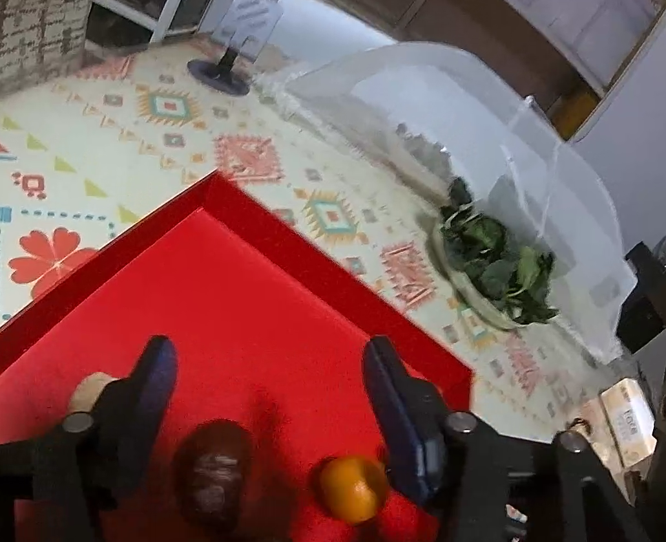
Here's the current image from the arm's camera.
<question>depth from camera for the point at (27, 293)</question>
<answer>15.2cm</answer>
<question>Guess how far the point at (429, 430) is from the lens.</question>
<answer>7.9cm</answer>
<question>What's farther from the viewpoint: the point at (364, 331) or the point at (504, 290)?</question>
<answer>the point at (504, 290)</answer>
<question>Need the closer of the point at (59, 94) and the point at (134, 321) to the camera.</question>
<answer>the point at (134, 321)</answer>
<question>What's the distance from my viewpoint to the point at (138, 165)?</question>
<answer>25.2cm</answer>
